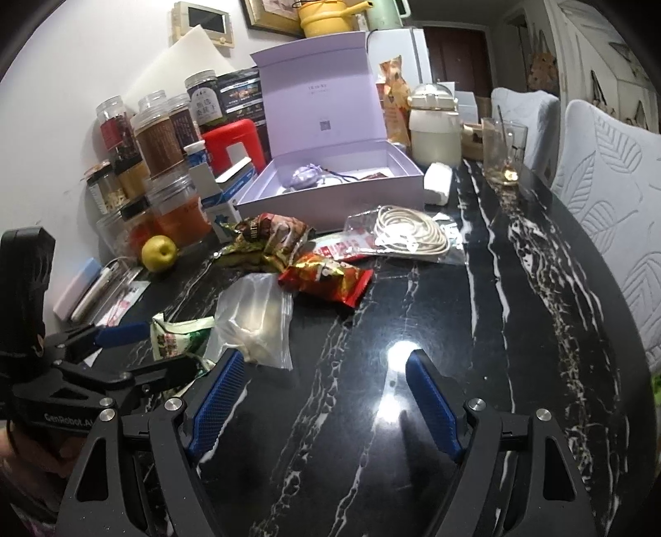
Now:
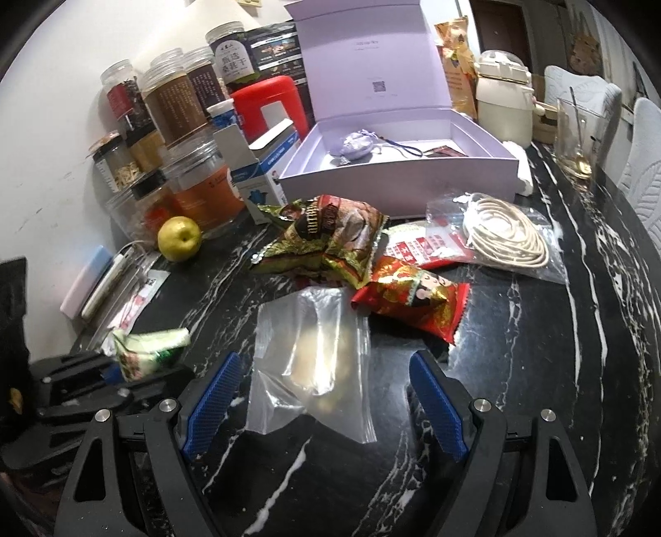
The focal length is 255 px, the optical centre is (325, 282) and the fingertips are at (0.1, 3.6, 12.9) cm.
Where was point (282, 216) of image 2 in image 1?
[236, 230]
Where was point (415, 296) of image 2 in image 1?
[321, 274]
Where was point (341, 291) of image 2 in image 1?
[272, 274]
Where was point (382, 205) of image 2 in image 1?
[315, 222]
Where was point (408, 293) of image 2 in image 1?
[316, 272]
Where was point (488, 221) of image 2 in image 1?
[394, 225]
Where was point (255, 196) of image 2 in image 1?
[220, 219]
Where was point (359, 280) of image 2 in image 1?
[284, 267]
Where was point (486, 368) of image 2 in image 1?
[384, 325]
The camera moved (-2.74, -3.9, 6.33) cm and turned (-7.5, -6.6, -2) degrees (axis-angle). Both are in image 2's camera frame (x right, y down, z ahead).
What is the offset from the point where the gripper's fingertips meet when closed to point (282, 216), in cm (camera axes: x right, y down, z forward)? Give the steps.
Same point in image 1: (236, 230)
Lens distortion: too large to triangulate
Depth by eye: about 17.5 cm
Right of the camera = (x - centre x) * depth / focal length = (282 - 325) * 17.5 / 255 = -3.0 cm
Down from the camera = (y - centre y) * depth / focal length = (216 - 282) * 17.5 / 255 = -4.5 cm
From the fingertips = (right, down, depth) - fingertips = (-3.0, -4.5, 17.5) - (0.1, 3.6, 12.9) = (-3.1, -8.1, 4.6) cm
Would closing now pinch that exact spot? no
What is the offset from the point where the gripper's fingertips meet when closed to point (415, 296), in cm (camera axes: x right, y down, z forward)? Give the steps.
Same point in image 1: (321, 274)
Lens distortion: too large to triangulate
Depth by eye: about 13.0 cm
Right of the camera: about 4.8 cm
Down from the camera: about 0.8 cm
From the fingertips = (right, down, depth) - fingertips = (4.8, 0.8, 13.0) - (0.1, 3.6, 12.9) = (4.7, -2.8, 0.1) cm
Would closing now pinch that exact spot? no
